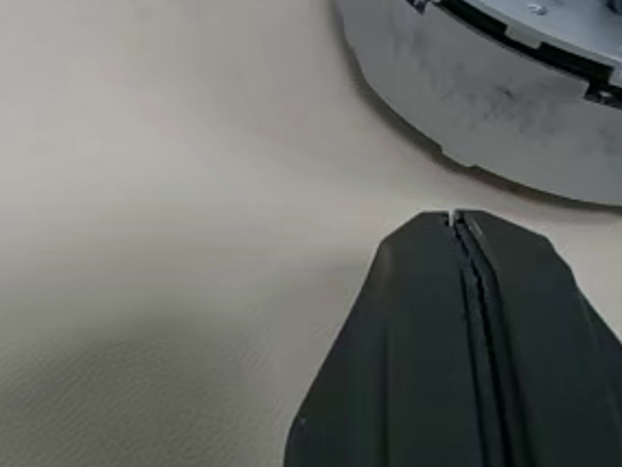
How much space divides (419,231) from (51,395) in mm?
53

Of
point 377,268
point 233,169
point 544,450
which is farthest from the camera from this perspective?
point 233,169

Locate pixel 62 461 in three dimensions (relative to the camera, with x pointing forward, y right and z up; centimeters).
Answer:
(10.7, -2.9, -2.7)

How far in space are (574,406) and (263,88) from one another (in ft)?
0.34

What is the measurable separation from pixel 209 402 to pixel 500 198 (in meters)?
0.06

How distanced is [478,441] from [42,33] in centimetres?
12.1

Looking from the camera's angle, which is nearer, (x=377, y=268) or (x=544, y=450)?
(x=544, y=450)

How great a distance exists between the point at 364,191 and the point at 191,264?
0.108ft

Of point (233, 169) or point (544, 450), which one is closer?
point (544, 450)

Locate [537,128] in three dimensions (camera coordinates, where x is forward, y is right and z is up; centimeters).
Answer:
(13.7, 3.7, 1.7)

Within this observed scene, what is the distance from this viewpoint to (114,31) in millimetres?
156

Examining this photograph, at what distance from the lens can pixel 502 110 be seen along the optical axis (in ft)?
0.45

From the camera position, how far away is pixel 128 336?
0.12 meters

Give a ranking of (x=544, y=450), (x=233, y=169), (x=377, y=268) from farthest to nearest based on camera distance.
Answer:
(x=233, y=169) → (x=377, y=268) → (x=544, y=450)

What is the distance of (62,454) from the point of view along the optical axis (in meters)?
0.11

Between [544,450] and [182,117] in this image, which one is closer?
[544,450]

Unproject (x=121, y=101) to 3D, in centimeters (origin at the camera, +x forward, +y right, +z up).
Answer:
(14.7, -3.2, 2.2)

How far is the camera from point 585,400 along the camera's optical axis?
63mm

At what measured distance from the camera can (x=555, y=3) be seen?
131 mm

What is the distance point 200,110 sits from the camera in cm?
14.8

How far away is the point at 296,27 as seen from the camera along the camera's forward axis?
166mm

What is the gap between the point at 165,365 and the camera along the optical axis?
11.6 cm

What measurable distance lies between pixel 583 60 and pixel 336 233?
0.153 feet
